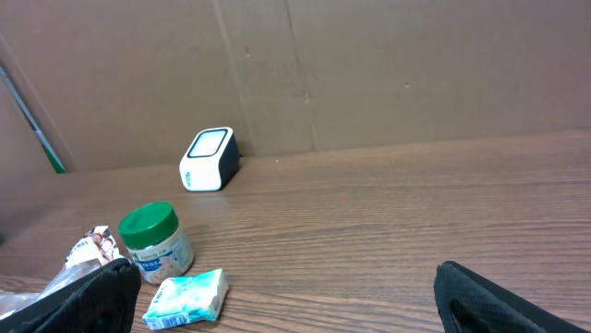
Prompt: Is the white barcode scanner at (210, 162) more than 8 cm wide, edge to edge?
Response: yes

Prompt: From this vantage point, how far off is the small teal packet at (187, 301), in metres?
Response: Roughly 0.301 m from the viewpoint.

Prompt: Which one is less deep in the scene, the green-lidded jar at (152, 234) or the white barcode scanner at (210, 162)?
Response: The green-lidded jar, it seems.

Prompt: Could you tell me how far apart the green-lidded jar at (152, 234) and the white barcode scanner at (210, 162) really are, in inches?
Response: Straight line: 9.2 in.

